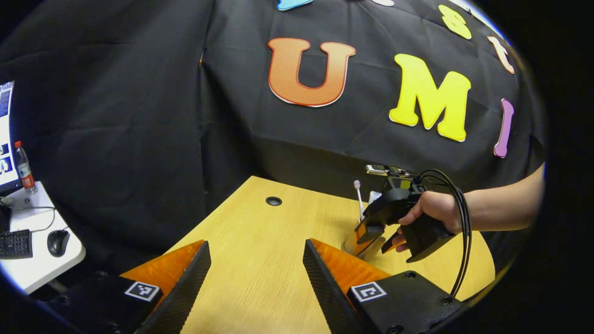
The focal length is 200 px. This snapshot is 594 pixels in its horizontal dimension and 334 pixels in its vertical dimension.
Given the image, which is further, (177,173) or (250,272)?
(177,173)

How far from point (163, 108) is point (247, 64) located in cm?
35.5

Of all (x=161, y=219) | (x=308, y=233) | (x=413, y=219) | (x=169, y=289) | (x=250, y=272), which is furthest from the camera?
(x=161, y=219)

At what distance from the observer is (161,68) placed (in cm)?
46.2

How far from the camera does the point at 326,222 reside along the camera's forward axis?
58.5 cm

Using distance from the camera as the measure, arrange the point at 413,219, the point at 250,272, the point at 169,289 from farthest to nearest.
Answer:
the point at 250,272 → the point at 413,219 → the point at 169,289

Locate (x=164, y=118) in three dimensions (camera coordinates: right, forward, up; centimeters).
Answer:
(-45.2, 54.8, 19.5)

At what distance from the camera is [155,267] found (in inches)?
3.14

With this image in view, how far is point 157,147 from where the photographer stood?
0.562 m

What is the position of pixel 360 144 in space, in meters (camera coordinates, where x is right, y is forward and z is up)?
(0.223, 0.659, 0.089)

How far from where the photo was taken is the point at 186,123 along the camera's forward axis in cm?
63.0

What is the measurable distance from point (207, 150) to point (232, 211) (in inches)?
13.97

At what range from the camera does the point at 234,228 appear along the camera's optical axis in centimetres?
47.8

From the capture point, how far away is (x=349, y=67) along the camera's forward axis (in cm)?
58.4

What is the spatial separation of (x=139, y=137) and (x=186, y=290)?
2.124 feet

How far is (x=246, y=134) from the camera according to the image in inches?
27.75

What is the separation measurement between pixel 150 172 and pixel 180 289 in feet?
2.244

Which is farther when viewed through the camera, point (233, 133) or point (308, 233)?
point (233, 133)

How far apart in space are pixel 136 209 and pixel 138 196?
6.6 centimetres

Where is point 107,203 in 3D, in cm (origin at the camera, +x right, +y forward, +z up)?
(-65.4, 43.6, -15.6)

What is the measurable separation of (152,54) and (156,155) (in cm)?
41.8

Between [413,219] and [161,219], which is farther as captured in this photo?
[161,219]

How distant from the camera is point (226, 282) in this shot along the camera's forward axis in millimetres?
319
